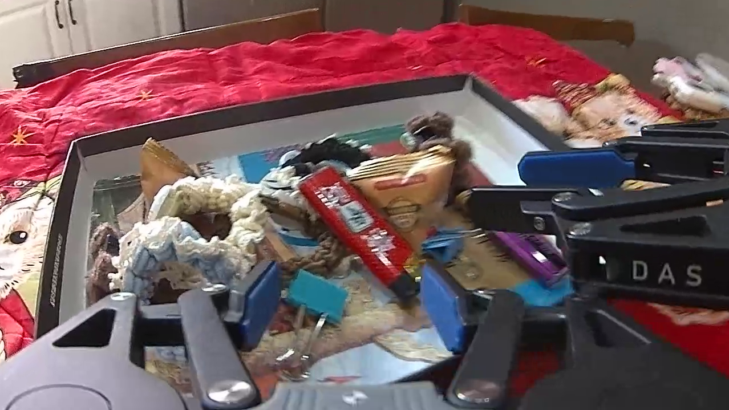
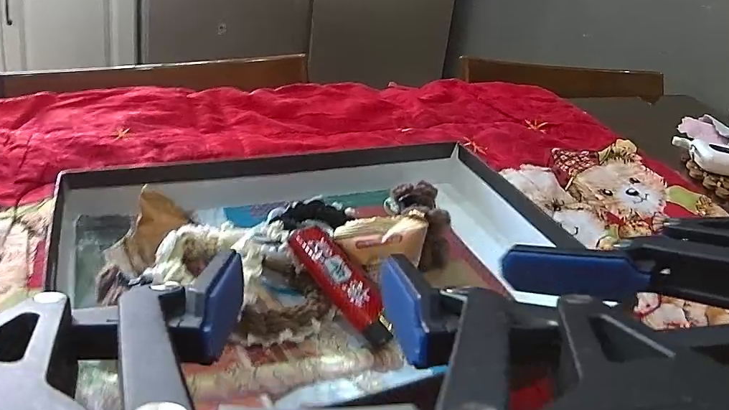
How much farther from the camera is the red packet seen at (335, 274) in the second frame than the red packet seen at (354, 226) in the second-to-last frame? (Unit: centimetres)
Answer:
8.1
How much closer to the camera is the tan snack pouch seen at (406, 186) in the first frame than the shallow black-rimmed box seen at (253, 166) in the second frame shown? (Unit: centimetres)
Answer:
16.4
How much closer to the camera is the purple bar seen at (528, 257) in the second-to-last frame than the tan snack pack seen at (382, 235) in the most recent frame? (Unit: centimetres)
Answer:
9.2
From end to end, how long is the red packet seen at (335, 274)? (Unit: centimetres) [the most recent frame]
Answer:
8.1
